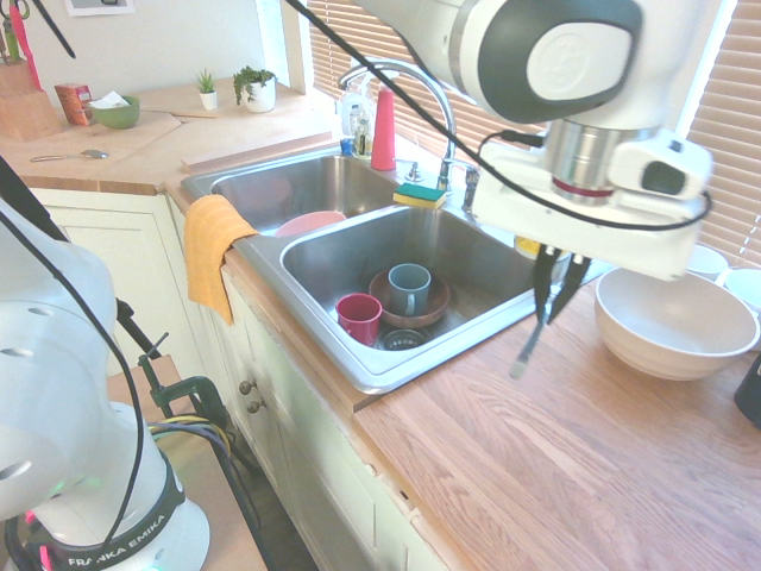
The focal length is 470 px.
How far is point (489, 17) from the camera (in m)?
0.298
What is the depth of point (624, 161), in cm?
36.2
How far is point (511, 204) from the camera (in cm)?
46.0
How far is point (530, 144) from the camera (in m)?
0.433
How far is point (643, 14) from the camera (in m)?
0.299
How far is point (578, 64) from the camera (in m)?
0.298
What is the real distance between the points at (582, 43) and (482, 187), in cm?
18.9
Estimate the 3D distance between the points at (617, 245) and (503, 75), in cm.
20.2
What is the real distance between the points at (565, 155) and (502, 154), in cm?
7.3
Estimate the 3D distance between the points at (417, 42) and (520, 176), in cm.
15.1
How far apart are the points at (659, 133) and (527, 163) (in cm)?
10.5
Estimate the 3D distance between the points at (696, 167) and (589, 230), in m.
0.094
